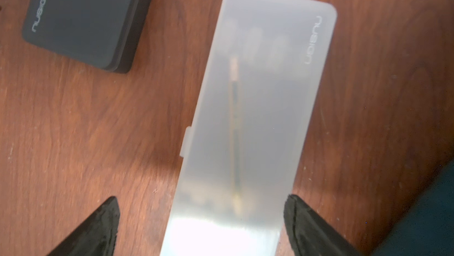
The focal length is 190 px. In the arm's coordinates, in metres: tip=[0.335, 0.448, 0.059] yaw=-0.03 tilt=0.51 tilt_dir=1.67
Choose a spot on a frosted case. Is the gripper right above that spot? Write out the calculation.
Frosted case: pixel (257, 110)
Going straight down, the gripper lands at: (207, 188)
Offset right in the image ~ 0.032 m
Offset up in the image ~ 0.046 m
Image right, in the arm's axes = (cos(yaw), sin(yaw)) = (cos(-0.03), sin(-0.03)) = (1.000, -0.030)
Image up, in the arm's axes = (-sin(yaw), cos(yaw)) = (0.030, 1.000)
Move = offset right * image right + offset up * image up = 0.032 * (1.000, -0.030) + 0.046 * (0.030, 1.000) = (0.033, 0.045) m
Goal = tip + move = (0.335, 0.448) + (0.033, 0.045) = (0.368, 0.493) m
Length of the move = sqrt(0.033**2 + 0.045**2) = 0.056 m
Lined up (within 0.02 m)? 0.056 >= 0.02, so no
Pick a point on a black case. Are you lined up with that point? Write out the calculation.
Black case: pixel (86, 2)
Going straight down, the gripper lands at: (207, 188)
Offset right in the image ~ -0.083 m
Offset up in the image ~ 0.114 m
Image right, in the arm's axes = (cos(yaw), sin(yaw)) = (cos(-0.03), sin(-0.03)) = (1.000, -0.030)
Image up, in the arm's axes = (-sin(yaw), cos(yaw)) = (0.030, 1.000)
Move = offset right * image right + offset up * image up = -0.083 * (1.000, -0.030) + 0.114 * (0.030, 1.000) = (-0.080, 0.116) m
Goal = tip + move = (0.335, 0.448) + (-0.080, 0.116) = (0.255, 0.564) m
Length of the move = sqrt((-0.080)**2 + 0.116**2) = 0.141 m
Lined up (within 0.02 m)? 0.141 >= 0.02, so no
